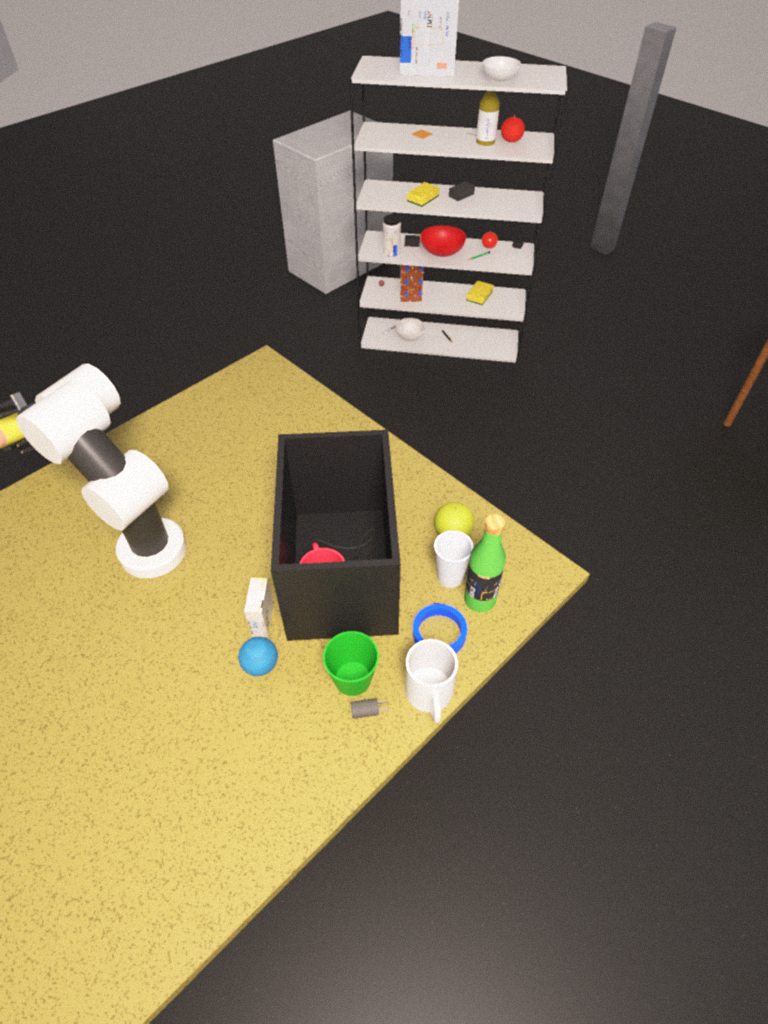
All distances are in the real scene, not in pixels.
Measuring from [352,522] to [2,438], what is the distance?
73.4cm

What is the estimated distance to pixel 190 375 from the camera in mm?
2748

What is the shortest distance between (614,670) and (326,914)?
0.990m

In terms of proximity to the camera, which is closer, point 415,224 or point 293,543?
point 293,543

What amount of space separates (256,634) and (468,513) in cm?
45.7

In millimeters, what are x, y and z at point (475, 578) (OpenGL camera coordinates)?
(158, -115, -1170)

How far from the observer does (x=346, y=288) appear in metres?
3.142

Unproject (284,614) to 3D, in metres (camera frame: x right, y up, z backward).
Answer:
(-0.167, -0.172, -1.136)

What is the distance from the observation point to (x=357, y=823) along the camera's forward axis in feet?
5.461

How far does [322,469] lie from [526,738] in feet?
3.237

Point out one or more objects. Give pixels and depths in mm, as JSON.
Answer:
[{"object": "bottle", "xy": [486, 567], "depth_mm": 1134}]

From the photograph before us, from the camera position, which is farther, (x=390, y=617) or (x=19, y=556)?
(x=19, y=556)

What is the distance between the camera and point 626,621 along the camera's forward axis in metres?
2.022

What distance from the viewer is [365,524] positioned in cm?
137.0

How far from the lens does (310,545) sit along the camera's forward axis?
4.385 ft

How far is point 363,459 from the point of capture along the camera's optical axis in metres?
1.273

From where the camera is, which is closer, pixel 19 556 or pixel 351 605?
pixel 351 605

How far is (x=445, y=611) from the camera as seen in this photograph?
1.224 m
